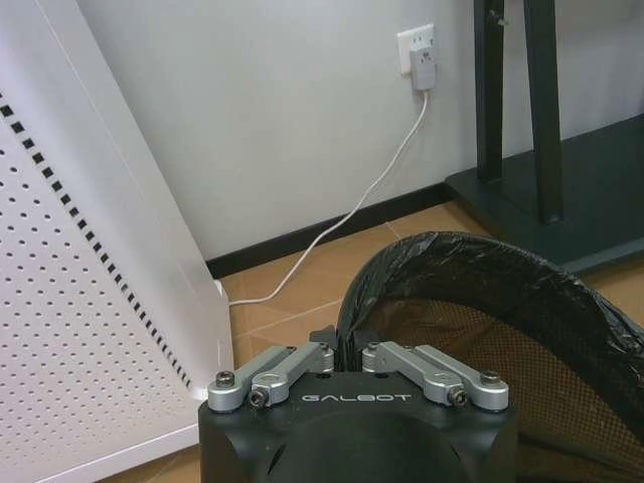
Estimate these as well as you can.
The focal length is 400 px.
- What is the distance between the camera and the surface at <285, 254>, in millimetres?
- ~1022 millimetres
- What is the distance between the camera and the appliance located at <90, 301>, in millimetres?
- ~420 millimetres
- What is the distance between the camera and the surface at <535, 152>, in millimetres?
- ~708 millimetres
